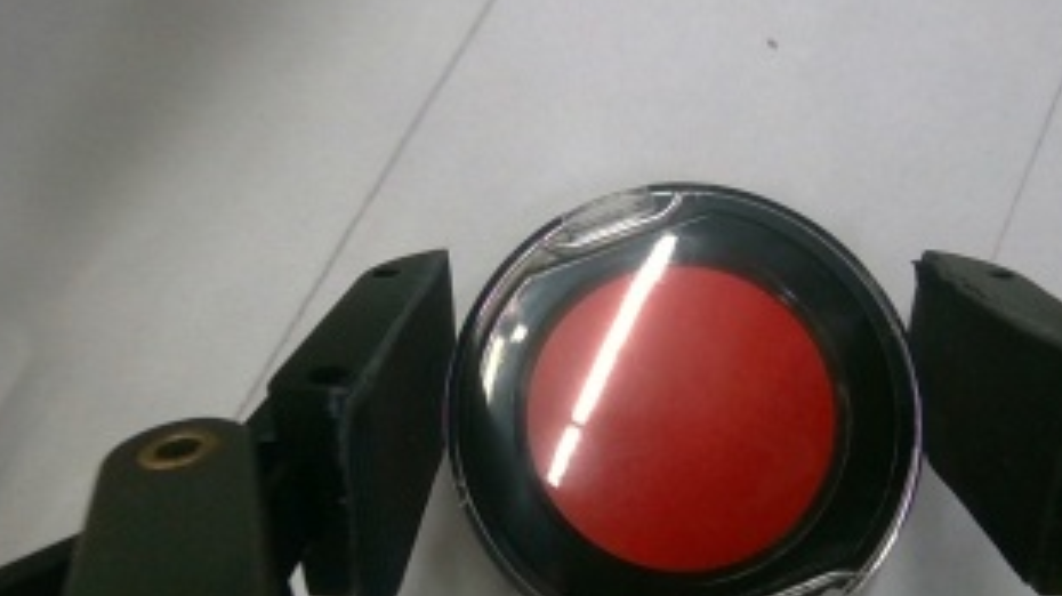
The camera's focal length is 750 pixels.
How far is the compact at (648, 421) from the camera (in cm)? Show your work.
Physical size ≈ 5.5 cm
Opposite edges: (450, 421), (916, 421)
Size in pixels = 916 − 450 = 466 px
Distance from the camera = focal length × physical size ÷ size in pixels = 750 × 5.5 ÷ 466 = 8.9 cm
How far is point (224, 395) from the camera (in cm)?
11.0
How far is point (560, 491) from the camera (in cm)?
8.6
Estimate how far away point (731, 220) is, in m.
0.09
